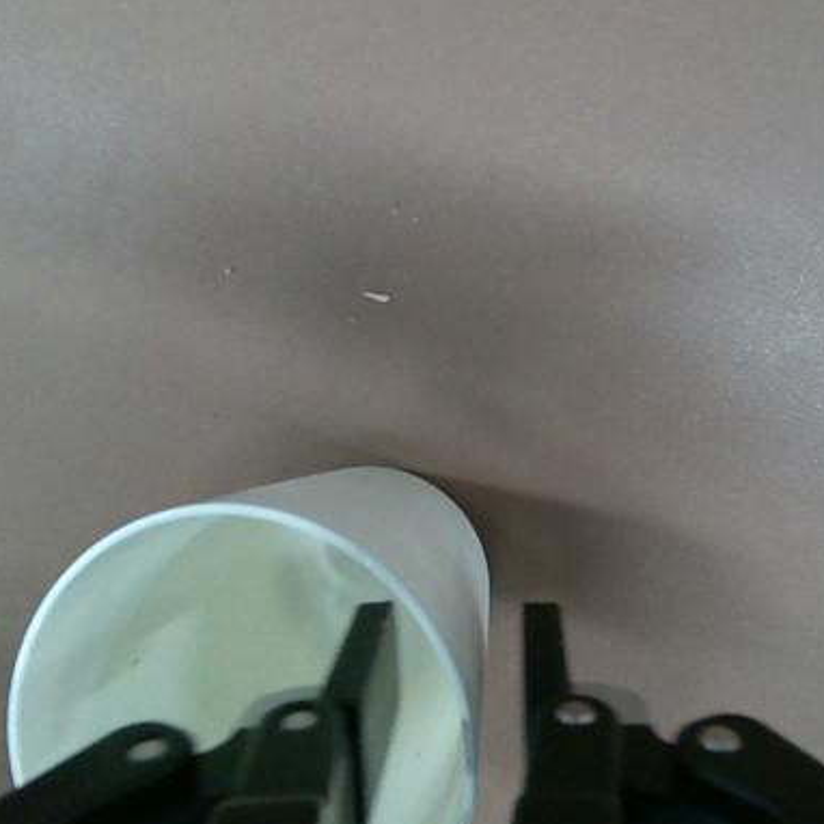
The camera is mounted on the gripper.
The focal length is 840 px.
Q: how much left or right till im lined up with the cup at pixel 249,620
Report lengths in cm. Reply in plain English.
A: 5.0 cm left to line up with the cup at pixel 249,620.
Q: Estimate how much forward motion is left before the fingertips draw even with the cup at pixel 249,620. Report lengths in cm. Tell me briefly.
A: Around 2.8 cm to go.
